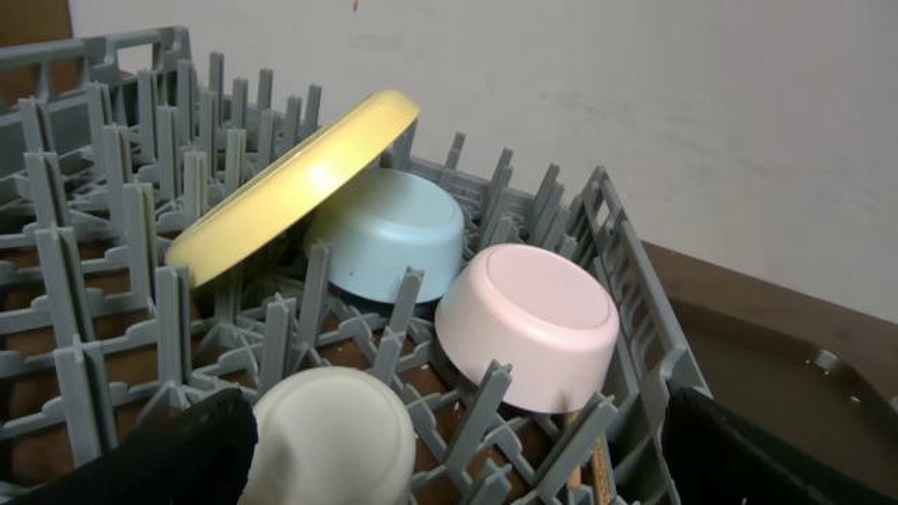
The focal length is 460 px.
1. Are the jaws nearer the grey dish rack near (82, 173) or the light blue bowl near (387, 222)?
the light blue bowl
